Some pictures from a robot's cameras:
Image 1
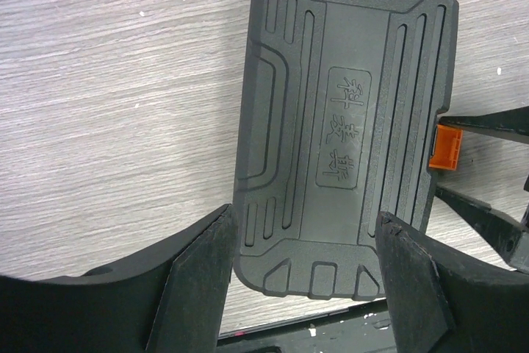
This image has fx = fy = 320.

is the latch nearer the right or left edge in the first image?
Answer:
right
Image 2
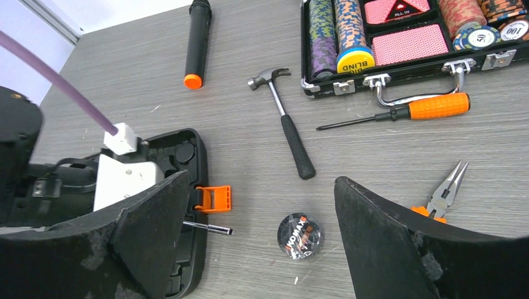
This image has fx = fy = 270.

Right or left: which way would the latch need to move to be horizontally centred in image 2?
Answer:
left
